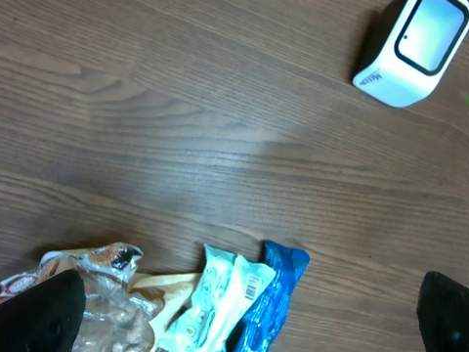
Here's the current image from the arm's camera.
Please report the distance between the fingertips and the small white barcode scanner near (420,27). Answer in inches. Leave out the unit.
15.5
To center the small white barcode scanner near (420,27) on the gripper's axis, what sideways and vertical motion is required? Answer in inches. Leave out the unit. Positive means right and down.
(7.9, -2.6)
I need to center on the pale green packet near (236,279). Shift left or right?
left
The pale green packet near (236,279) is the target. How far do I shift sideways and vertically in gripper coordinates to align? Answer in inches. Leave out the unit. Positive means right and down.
(-0.4, 6.5)
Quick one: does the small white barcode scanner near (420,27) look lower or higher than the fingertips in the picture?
higher
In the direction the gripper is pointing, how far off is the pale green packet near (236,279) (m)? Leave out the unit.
0.176
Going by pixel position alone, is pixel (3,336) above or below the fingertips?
below
